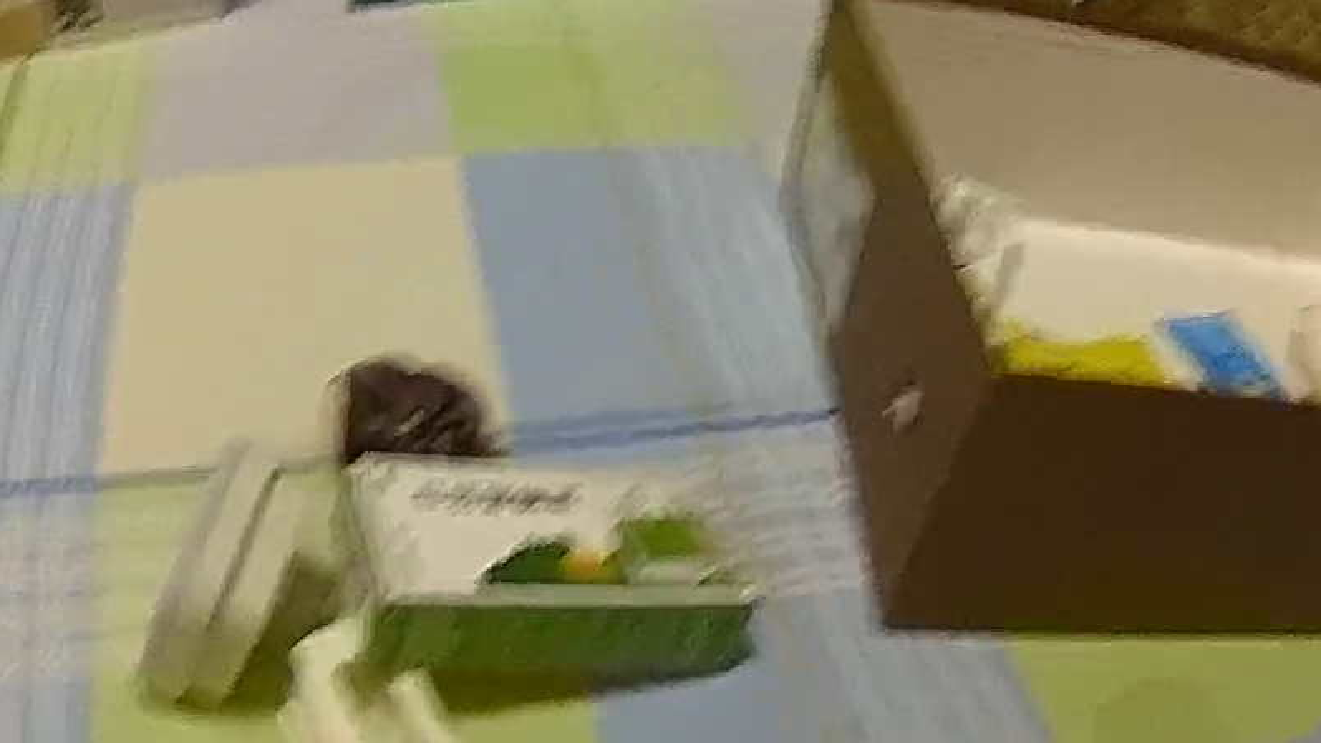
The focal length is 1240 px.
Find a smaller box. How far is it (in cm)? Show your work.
Location: (484, 564)
Edges: (346, 561), (743, 578)
Size in the image = √((743 - 346)² + (578 - 561)²) = 397 px
Actual size ≈ 11.7 cm
Depth = focal length × actual size / size in the image = 1240 × 11.7 / 397 = 36.5 cm
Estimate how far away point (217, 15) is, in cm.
61.8
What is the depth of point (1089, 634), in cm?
39.7
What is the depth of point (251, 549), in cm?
33.2
